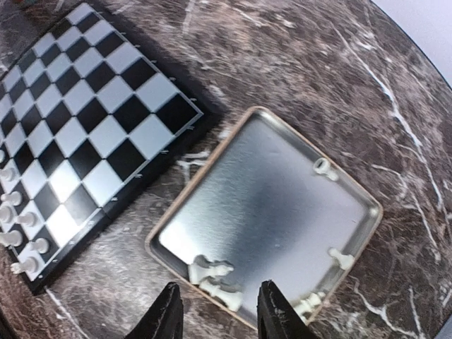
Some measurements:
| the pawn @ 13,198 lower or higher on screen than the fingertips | Higher |
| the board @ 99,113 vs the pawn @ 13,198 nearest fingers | The board |
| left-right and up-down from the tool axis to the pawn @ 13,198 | 22.5 centimeters to the left, 2.5 centimeters down |
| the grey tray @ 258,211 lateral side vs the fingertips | Right |
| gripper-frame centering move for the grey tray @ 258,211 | 3.4 centimeters to the right, 4.0 centimeters down |
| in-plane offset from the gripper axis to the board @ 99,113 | 12.0 centimeters to the left, 4.5 centimeters up |
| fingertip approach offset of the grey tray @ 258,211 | 11.7 centimeters |
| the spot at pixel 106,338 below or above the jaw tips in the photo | Below |
